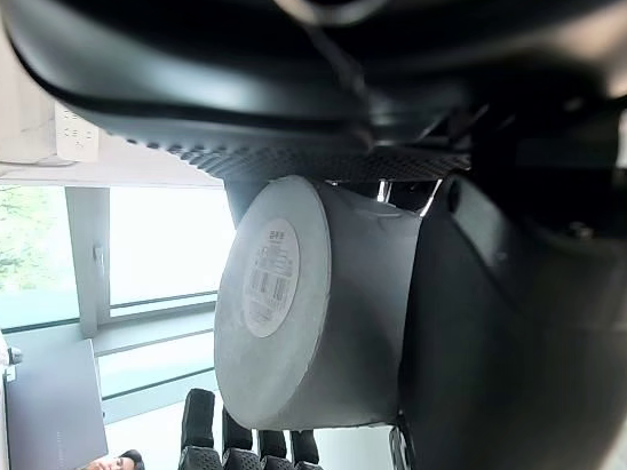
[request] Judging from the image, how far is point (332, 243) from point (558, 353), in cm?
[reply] That's roughly 4.2 cm.
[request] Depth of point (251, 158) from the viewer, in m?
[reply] That's 0.074 m.
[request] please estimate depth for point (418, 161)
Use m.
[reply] Depth: 0.070 m.
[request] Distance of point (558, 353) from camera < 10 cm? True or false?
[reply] True
